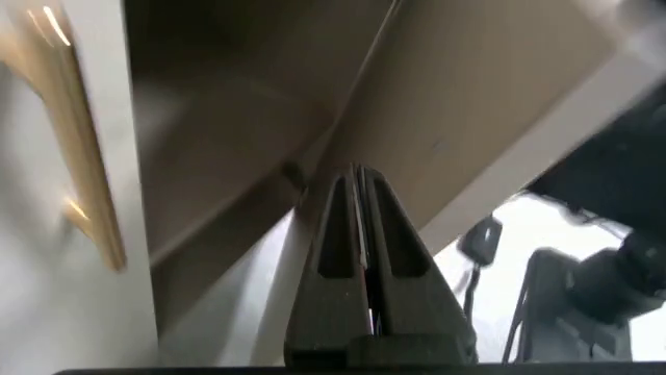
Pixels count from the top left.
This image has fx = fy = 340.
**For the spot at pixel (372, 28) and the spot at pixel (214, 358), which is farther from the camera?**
The spot at pixel (214, 358), by depth.

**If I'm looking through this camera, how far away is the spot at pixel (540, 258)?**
The camera is 52.4 cm from the spot at pixel (540, 258).

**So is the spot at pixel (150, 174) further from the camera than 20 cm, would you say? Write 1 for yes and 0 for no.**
1

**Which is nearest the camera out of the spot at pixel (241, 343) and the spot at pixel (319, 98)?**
Should be the spot at pixel (319, 98).

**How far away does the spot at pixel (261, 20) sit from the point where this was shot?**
Roughly 56.2 cm.

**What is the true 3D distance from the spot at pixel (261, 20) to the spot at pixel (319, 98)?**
I get 15.9 cm.

